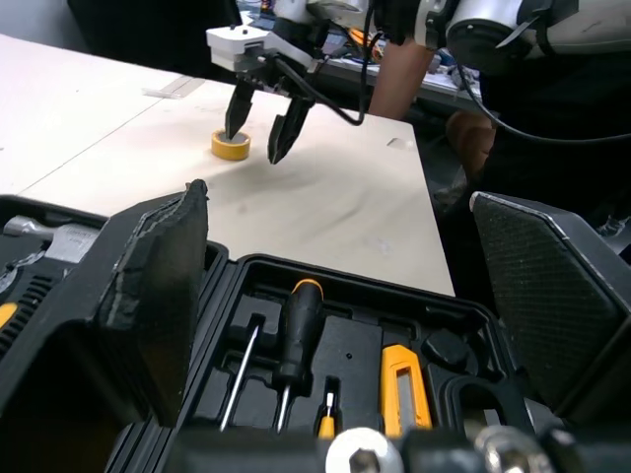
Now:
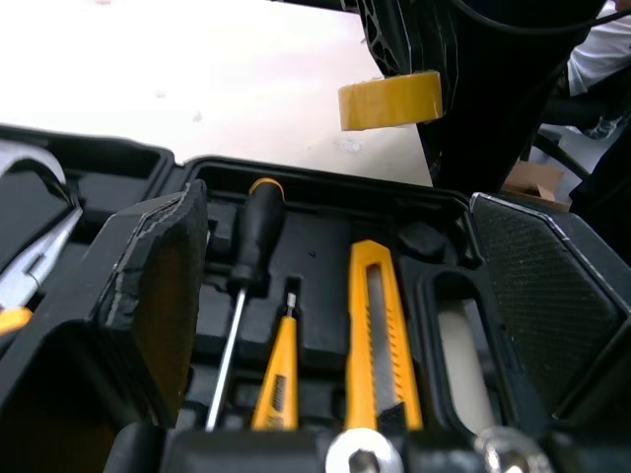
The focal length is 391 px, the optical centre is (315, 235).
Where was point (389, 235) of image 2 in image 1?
[418, 341]
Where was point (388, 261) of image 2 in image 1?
[417, 367]
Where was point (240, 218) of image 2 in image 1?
[285, 315]
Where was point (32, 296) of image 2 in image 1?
hidden
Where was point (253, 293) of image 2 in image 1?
[297, 391]
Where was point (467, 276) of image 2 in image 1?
[490, 389]
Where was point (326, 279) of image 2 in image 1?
[362, 381]
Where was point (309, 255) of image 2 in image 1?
[346, 356]
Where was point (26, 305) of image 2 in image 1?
hidden
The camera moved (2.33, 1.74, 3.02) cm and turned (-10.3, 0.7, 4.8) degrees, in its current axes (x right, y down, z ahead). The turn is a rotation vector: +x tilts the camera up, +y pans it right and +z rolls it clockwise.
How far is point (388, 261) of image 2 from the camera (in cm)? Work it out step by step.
Match in image 1: (417, 367)
Lens distortion: small
Without the rotation = (417, 367) rotated by (10.3, -0.7, -4.8) degrees = (415, 284)
Parallax in x = 415 − 388 = 27 px
Pixels from centre = 415 − 315 = 100 px
Depth = (focal length × move right − pixels from centre × move ahead) / parallax = (391 × 2.33 − 100 × 3.02) / 27 = (911.03 − 302) / 27 = 609.03 / 27 = 22.6 cm
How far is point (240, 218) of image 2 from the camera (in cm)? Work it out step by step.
Match in image 1: (285, 315)
Lens distortion: small
Without the rotation = (285, 315) rotated by (10.3, -0.7, -4.8) degrees = (285, 246)
Parallax in x = 285 − 240 = 45 px
Pixels from centre = 285 − 315 = -30 px
Depth = (focal length × move right − pixels from centre × move ahead) / parallax = (391 × 2.33 − (-30) × 3.02) / 45 = (911.03 − (-90.6)) / 45 = 1001.63 / 45 = 22.3 cm
